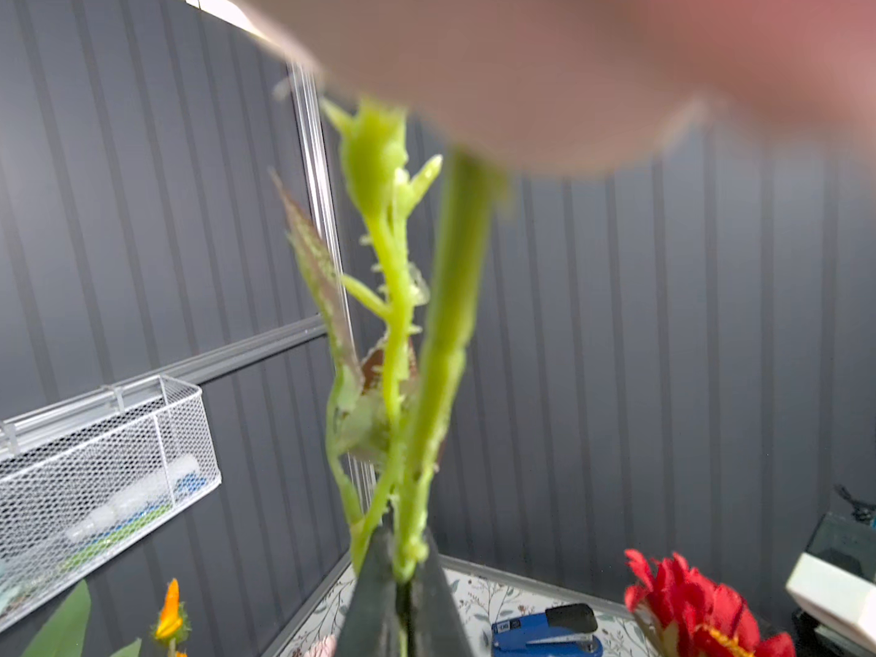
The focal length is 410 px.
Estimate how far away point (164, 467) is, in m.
0.444
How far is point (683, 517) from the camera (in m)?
0.622
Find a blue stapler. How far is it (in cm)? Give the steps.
Location: (556, 632)
Endpoints: (492, 633), (595, 632)
Span in the image = √((595 - 492)² + (633 - 632)²) = 103 px
Physical span ≈ 14.0 cm
Depth = focal length × physical span / span in the image = 410 × 14.0 / 103 = 55.7 cm
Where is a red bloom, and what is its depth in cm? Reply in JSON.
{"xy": [683, 599], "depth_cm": 17.8}
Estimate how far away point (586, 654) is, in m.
0.577
